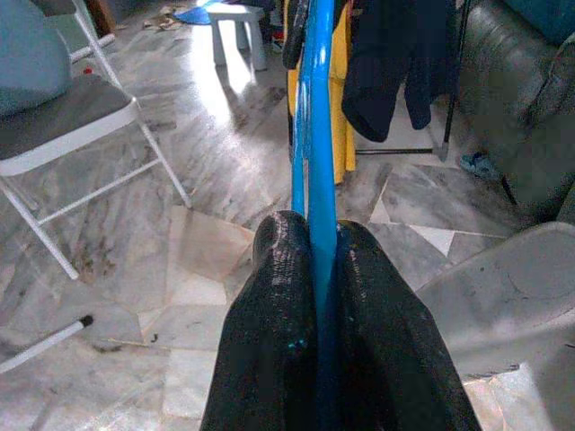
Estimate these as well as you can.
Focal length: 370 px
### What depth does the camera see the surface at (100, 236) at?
116 centimetres.

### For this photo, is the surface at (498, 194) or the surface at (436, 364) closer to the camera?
The surface at (436, 364).

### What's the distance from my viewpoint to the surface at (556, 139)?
91 centimetres.

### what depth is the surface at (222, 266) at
106 centimetres.

